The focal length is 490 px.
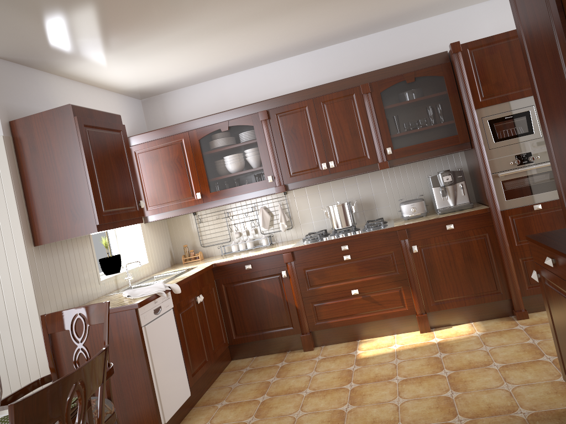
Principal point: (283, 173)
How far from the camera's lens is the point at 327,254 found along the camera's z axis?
12.5 ft

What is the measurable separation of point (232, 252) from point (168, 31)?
6.80ft

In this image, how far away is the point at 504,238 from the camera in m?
3.48

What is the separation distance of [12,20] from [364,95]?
2433mm

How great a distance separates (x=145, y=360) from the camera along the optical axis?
2770 mm

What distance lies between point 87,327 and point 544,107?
223 centimetres

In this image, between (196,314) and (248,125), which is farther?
(248,125)

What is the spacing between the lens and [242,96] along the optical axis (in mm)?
4559

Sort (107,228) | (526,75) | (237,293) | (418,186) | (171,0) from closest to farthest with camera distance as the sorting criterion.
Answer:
(171,0) → (107,228) → (526,75) → (237,293) → (418,186)

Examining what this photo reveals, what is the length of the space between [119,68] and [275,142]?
134 cm

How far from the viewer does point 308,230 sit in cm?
443

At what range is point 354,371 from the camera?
10.5 feet

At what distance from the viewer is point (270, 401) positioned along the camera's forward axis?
302 cm

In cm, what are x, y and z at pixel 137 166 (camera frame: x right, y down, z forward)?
(-128, -6, 428)

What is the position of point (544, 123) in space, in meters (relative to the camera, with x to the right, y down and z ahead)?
(1.16, -0.22, 2.18)

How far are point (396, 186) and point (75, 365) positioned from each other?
2.94 metres

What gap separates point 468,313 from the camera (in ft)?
11.9

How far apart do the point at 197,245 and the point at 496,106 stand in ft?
9.41

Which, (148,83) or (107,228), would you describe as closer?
(107,228)

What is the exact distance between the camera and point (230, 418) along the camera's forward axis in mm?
2902

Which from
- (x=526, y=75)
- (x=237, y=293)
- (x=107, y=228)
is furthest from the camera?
(x=237, y=293)

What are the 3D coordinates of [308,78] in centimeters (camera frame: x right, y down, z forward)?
(23, -86, 443)

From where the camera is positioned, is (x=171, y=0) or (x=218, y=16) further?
(x=218, y=16)
